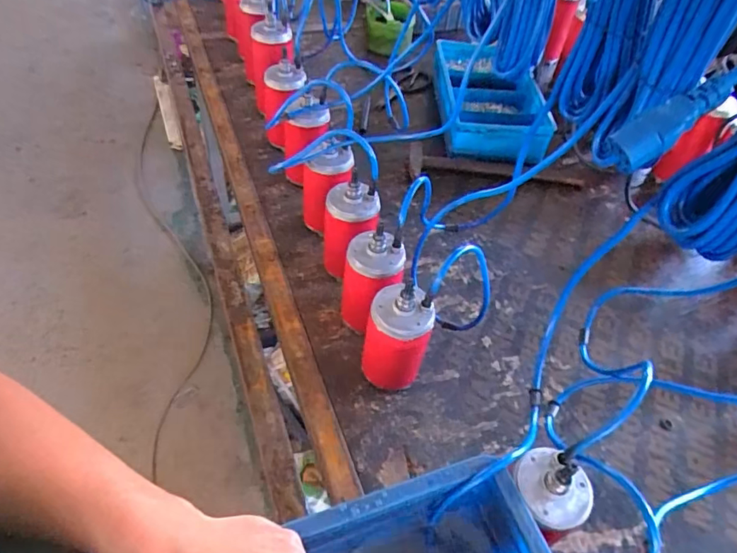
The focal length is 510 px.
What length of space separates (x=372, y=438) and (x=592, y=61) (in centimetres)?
47.2

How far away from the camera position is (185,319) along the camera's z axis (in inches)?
63.40

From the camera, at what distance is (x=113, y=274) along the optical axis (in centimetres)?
171.0

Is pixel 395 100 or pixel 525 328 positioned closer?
pixel 525 328

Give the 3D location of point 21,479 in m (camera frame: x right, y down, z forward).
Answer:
(-0.230, 0.134, 0.338)

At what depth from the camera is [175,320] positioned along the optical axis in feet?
5.251

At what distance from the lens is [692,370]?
0.728 meters

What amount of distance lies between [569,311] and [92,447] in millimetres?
645

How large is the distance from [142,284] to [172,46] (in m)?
0.780

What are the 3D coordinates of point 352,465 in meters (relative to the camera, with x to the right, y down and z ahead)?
(-0.019, 0.224, 0.603)

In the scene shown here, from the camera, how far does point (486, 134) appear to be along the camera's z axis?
934 mm

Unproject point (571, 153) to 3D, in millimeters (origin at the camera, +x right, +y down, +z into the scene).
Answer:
(405, -246, 1015)

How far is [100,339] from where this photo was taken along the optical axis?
152.1 cm

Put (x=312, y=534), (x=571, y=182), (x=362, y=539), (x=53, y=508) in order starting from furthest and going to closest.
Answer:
(x=571, y=182), (x=362, y=539), (x=312, y=534), (x=53, y=508)

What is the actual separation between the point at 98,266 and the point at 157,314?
1.039 ft

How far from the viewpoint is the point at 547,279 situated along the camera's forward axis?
81.0 centimetres

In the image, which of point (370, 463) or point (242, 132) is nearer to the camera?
point (370, 463)

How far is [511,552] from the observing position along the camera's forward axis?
464 mm

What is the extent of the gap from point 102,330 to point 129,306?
0.110 meters

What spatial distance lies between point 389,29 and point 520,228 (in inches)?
24.52

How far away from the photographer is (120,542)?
13.63 inches

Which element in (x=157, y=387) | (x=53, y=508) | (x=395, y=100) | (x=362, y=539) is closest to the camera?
(x=53, y=508)

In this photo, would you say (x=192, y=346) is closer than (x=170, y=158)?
Yes
